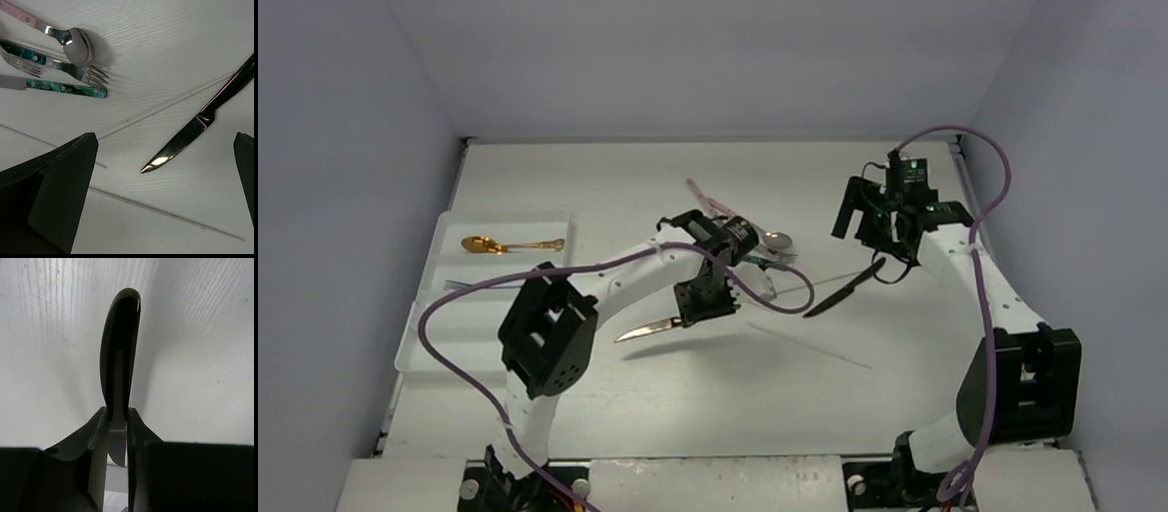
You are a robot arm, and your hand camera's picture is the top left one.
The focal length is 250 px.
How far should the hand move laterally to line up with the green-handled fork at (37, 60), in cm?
left by 16.2 centimetres
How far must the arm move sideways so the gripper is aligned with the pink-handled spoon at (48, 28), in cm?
left by 14.4 centimetres
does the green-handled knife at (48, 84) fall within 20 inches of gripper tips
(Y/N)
Y
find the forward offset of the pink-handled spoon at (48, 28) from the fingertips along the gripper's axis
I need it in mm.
184 millimetres
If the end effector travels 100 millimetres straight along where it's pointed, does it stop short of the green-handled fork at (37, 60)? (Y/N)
Y
